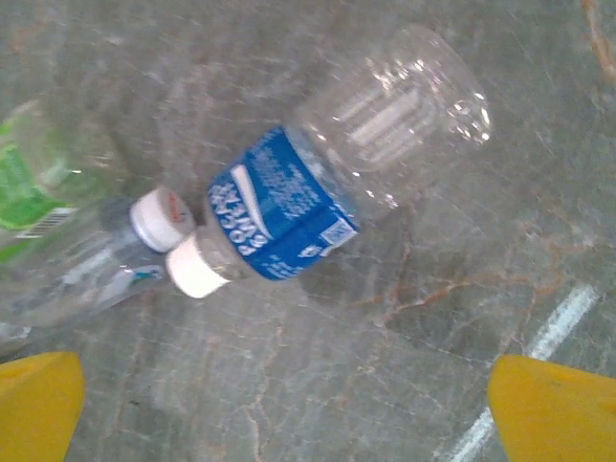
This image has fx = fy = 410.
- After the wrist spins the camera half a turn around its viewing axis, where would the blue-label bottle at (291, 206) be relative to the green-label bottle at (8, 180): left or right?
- left
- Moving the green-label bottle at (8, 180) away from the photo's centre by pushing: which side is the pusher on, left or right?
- right
